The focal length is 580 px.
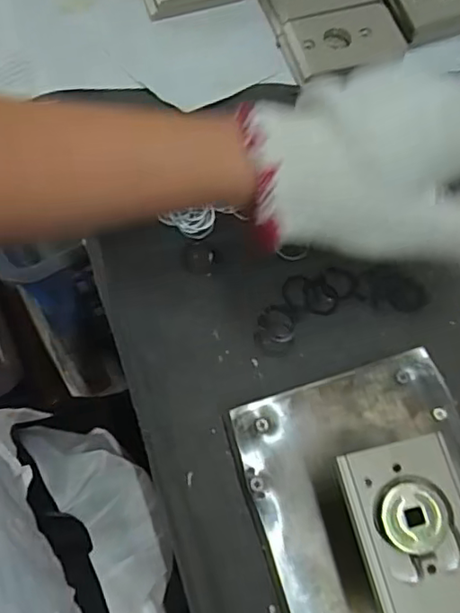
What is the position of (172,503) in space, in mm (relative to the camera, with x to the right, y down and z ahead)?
(-31, 107, 315)

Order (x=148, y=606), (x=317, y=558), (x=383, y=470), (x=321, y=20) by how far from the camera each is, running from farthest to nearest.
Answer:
1. (x=321, y=20)
2. (x=148, y=606)
3. (x=317, y=558)
4. (x=383, y=470)

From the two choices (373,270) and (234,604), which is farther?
(373,270)

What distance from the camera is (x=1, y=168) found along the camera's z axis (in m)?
0.27

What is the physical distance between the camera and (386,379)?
0.33m

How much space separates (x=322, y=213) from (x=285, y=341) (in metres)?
0.11

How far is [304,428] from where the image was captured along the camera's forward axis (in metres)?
0.31

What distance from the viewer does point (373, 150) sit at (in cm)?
25.5

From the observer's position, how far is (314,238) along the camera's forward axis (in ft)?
0.88

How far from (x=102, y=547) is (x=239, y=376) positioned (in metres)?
0.13

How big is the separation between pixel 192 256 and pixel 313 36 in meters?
0.18

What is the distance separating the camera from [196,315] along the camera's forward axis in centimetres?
34.9

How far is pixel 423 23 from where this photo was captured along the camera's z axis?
0.41 meters

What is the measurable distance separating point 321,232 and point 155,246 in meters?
0.13

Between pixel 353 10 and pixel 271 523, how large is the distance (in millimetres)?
353

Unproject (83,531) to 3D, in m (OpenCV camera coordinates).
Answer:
(-0.089, 0.137, 0.353)

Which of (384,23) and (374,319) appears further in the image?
(384,23)

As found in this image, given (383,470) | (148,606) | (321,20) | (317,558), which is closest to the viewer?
(383,470)

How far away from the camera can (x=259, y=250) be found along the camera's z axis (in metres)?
0.37

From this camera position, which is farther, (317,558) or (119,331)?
(119,331)

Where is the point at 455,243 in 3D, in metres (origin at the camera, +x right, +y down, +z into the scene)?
(0.105, -0.029, 0.274)

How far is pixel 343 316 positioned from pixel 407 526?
5.46 inches

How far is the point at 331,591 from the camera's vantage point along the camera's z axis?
0.28 meters
